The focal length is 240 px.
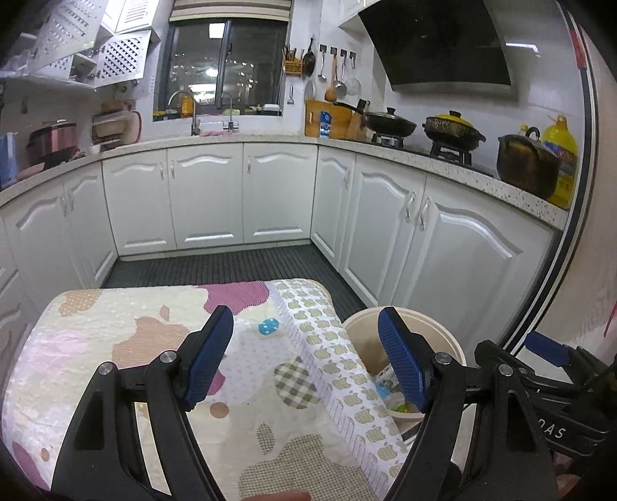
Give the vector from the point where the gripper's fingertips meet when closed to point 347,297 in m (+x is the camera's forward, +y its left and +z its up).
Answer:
(1.078, -0.219, -0.202)

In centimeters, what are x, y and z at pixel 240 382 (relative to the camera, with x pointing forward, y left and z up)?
(24.6, 7.7, -15.5)

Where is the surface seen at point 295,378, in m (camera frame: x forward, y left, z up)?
(0.259, 0.012, -0.153)

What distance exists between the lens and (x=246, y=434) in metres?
0.19

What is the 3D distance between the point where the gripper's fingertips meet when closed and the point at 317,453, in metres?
0.17

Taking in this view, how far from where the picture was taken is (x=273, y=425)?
201mm

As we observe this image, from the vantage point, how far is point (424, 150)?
4.038ft

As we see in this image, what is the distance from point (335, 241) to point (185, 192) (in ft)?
3.07

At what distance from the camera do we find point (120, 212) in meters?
1.14

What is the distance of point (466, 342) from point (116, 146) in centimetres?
230.0

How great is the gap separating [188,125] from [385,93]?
60.27 inches

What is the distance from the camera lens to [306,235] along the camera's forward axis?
66.31 inches

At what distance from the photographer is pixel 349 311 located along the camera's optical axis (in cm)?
111.3

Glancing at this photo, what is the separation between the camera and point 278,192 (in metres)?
1.47

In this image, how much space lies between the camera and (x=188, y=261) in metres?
1.40

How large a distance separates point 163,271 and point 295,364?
1305 millimetres

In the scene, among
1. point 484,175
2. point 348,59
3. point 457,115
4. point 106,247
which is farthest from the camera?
point 348,59

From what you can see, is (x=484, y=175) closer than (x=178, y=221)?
Yes

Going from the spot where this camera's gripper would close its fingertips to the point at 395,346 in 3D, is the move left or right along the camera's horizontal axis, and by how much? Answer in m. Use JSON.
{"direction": "right", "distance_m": 0.040}

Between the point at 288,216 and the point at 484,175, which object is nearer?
the point at 484,175

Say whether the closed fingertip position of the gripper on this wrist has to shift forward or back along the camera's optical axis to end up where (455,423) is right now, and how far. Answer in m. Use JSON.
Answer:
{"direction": "back", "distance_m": 0.086}

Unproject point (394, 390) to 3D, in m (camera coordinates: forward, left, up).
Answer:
(0.472, -0.215, -0.332)

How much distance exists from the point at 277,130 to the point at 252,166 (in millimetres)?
646

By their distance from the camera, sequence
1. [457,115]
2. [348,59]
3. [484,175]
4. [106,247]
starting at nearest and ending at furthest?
1. [484,175]
2. [457,115]
3. [106,247]
4. [348,59]

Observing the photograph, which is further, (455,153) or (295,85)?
(295,85)

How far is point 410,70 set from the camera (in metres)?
1.01

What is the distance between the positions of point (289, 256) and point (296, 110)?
1.22 metres
